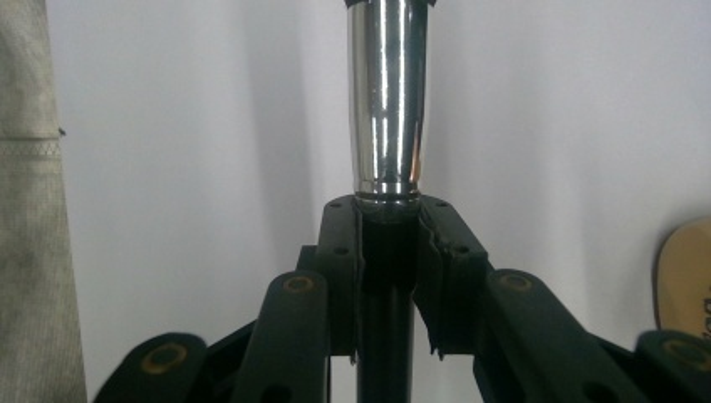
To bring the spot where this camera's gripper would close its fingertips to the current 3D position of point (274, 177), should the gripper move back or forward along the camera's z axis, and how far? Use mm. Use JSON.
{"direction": "forward", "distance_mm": 50}

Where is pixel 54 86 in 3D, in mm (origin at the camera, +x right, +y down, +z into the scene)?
(-137, -53, 165)

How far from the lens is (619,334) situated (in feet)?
0.577

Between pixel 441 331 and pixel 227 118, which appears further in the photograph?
pixel 227 118

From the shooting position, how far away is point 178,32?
0.516 feet

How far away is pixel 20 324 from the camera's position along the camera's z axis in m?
0.162

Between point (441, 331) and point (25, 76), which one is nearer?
point (441, 331)

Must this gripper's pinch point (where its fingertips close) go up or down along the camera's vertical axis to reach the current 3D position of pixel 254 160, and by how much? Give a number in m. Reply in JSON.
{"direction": "up", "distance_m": 0.027}

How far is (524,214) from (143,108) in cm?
17.8

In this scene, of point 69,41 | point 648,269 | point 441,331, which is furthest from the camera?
point 648,269

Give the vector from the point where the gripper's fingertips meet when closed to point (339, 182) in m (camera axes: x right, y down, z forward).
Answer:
(-0.016, -0.017, 0.052)

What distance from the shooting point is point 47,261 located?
0.164m

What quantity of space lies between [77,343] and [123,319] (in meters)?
0.024

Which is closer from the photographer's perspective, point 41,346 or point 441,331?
point 441,331

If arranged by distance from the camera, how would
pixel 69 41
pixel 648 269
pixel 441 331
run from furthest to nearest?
pixel 648 269 > pixel 69 41 > pixel 441 331

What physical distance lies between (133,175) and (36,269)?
6.4 centimetres

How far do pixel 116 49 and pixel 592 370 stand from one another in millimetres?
194

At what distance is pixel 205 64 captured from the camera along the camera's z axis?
15.9 centimetres

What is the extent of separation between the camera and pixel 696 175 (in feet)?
0.572

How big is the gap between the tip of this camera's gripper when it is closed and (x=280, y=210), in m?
0.066

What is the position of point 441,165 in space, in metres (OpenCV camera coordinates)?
(0.040, -0.017, 0.167)

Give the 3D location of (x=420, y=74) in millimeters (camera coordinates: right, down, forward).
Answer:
(15, -28, 80)

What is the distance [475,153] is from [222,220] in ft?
0.391

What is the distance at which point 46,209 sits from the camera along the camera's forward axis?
16.5 centimetres

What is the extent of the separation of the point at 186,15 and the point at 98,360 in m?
0.158

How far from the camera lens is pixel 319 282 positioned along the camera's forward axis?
7.0 centimetres

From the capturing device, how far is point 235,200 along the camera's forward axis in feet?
0.531
